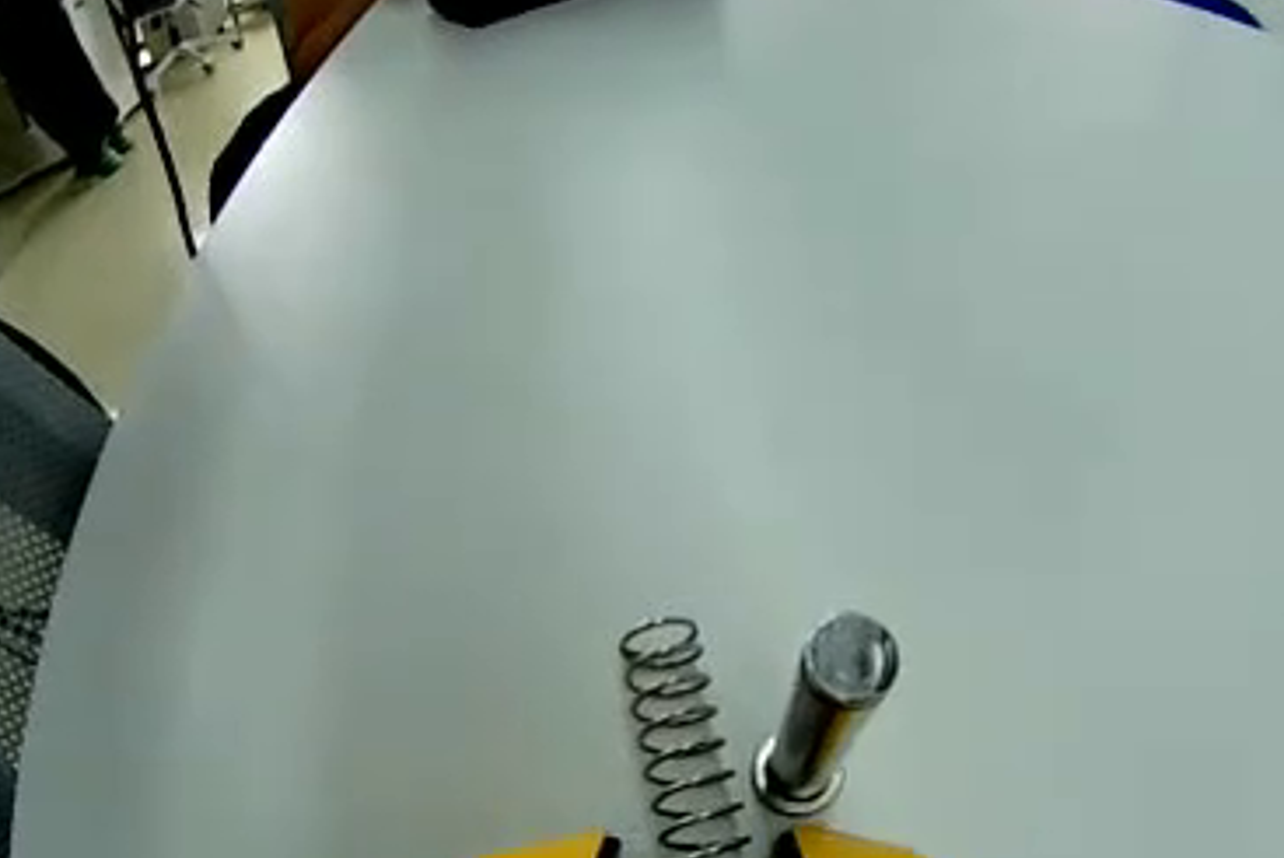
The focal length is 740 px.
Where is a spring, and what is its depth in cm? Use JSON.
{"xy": [669, 688], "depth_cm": 13.7}
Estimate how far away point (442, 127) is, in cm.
28.4
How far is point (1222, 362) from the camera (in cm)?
19.7
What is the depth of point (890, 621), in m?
0.147
